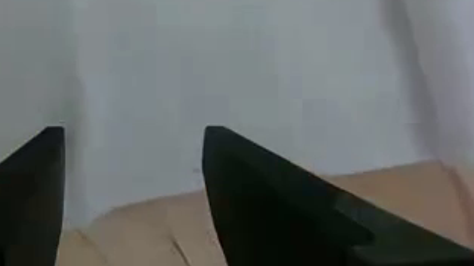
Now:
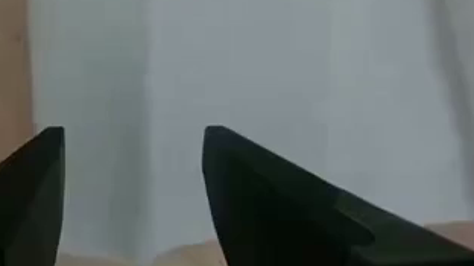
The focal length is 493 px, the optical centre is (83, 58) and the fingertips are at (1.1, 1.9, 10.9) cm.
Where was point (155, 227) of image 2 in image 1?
[94, 188]
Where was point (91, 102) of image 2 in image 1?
[25, 72]
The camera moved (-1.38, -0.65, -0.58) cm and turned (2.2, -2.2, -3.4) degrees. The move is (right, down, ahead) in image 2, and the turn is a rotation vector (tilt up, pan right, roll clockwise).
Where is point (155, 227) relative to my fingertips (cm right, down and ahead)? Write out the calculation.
Same point in image 1: (94, 188)
Lens distortion: small
Corrected for the turn = (94, 188) rotated by (-2.2, 2.2, 3.4) degrees = (105, 210)
Parallax in x = 105 − 155 = -50 px
Pixels from centre = 105 − 83 = 22 px
Depth = (focal length × move right − pixels from centre × move ahead) / parallax = (493 × (-1.38) − 22 × (-0.58)) / (-50) = (-680.34 − (-12.76)) / (-50) = -667.58 / (-50) = 13.4 cm
Right of the camera = (x − centre x) × depth / focal length = (155 − 83) × 13.4 / 493 = 2.0 cm
Down from the camera = (y − centre y) × depth / focal length = (227 − 58) × 13.4 / 493 = 4.6 cm
Offset = (right, down, depth) − fingertips = (2.0, 4.6, 13.4) − (1.1, 1.9, 10.9) = (0.9, 2.7, 2.5) cm
If I closed now, would that point be between the fingertips? no
